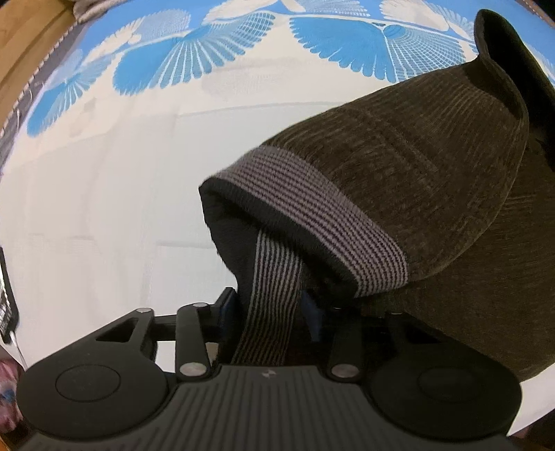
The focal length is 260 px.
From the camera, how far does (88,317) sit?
8.07 inches

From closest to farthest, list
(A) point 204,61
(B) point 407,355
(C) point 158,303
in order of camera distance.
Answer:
(B) point 407,355 → (C) point 158,303 → (A) point 204,61

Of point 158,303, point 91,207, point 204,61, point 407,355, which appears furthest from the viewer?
point 204,61

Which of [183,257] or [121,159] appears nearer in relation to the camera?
[183,257]

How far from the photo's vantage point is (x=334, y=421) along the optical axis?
0.043m

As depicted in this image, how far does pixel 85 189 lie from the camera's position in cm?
24.9

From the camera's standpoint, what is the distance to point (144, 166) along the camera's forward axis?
243mm

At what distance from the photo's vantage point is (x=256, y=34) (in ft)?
0.941

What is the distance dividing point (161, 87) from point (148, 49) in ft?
0.461

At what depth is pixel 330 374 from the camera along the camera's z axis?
0.059 meters

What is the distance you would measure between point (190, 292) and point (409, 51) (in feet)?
1.302

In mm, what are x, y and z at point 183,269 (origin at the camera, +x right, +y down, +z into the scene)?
(-75, 31, 208)

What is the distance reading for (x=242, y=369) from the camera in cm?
6.1

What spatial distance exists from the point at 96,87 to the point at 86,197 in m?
0.226

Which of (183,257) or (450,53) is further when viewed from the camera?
(450,53)

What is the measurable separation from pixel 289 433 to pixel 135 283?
213 mm

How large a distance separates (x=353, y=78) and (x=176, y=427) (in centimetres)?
31.6

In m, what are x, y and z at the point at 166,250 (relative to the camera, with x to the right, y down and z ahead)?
(-0.093, 0.015, 0.215)

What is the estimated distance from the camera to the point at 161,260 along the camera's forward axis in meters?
0.213

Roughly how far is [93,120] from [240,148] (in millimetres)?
249

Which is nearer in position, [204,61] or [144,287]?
[144,287]

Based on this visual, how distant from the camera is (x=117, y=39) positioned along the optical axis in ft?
1.177

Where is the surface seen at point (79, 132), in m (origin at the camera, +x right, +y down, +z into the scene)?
(-0.283, -0.147, 0.281)
